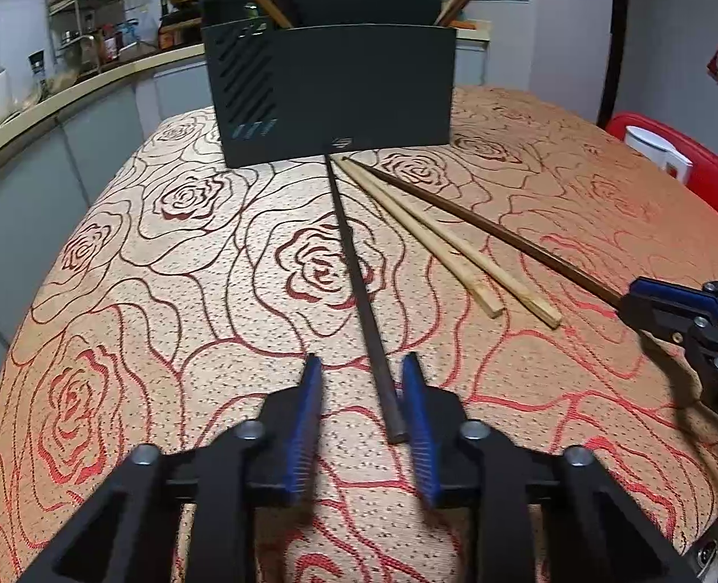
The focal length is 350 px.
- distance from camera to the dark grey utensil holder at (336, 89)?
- Roughly 249 millimeters from the viewpoint.
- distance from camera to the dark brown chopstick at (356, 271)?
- Roughly 171 millimeters from the viewpoint.
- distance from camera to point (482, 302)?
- Roughly 156 millimeters from the viewpoint.
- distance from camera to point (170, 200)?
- Roughly 242 millimeters from the viewpoint.
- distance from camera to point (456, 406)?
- Roughly 92 millimeters from the viewpoint.
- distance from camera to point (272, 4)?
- Roughly 188 millimeters from the viewpoint.
